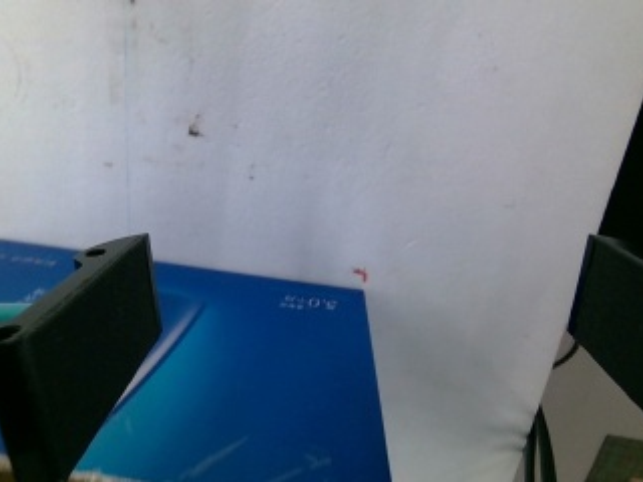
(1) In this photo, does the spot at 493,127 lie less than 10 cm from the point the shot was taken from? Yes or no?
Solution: no
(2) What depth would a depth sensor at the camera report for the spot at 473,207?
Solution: about 27 cm
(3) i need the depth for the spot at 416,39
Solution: about 24 cm
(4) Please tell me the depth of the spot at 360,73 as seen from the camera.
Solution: about 25 cm
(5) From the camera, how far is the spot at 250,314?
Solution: about 24 cm
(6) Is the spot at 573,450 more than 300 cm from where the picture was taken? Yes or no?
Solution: no
